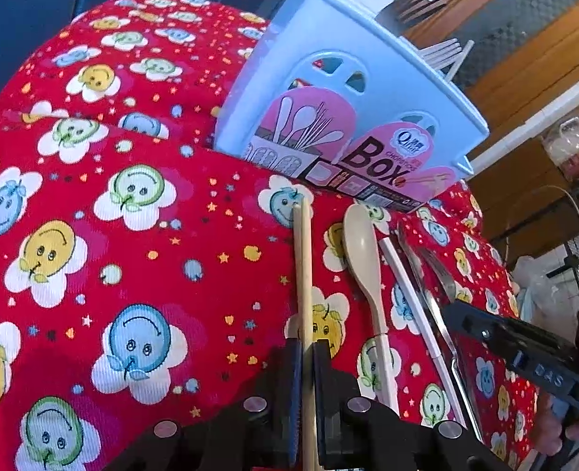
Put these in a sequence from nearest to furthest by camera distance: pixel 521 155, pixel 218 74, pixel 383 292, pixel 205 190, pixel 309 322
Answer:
1. pixel 309 322
2. pixel 205 190
3. pixel 383 292
4. pixel 218 74
5. pixel 521 155

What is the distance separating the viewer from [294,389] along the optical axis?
3.29 inches

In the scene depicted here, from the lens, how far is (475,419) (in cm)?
15.5

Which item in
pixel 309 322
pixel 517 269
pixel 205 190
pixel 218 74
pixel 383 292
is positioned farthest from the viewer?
pixel 517 269

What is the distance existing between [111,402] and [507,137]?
1705mm

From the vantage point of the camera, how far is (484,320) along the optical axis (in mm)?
163

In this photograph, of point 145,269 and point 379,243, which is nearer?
point 145,269

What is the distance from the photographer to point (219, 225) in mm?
142

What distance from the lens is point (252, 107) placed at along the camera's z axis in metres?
0.15

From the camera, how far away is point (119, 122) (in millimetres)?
155

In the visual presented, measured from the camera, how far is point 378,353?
138 mm

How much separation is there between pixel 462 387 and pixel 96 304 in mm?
231

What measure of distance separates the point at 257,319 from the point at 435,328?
133mm

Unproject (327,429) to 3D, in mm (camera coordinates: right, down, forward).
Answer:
(10, 52, 65)

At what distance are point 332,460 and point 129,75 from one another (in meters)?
0.24

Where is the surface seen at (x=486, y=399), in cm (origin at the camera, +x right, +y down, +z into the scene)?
(16.7, 13.4, 17.5)

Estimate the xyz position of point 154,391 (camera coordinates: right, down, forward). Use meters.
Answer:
(-0.053, 0.057, 0.090)

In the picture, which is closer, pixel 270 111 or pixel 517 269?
pixel 270 111

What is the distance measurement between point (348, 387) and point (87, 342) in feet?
0.32

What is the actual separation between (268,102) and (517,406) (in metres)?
0.36

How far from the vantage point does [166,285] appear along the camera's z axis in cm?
11.4

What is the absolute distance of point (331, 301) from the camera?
0.494 feet

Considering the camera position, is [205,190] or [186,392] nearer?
[186,392]
